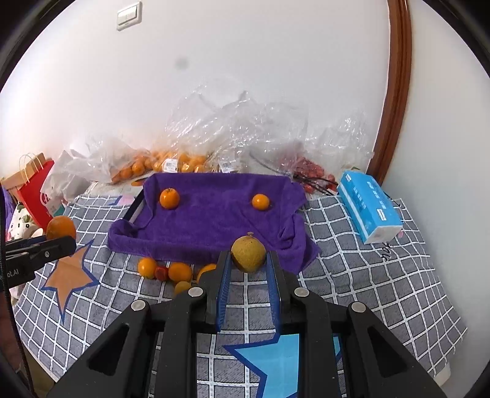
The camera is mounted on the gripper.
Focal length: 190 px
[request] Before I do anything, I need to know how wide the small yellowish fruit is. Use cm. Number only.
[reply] 2.3
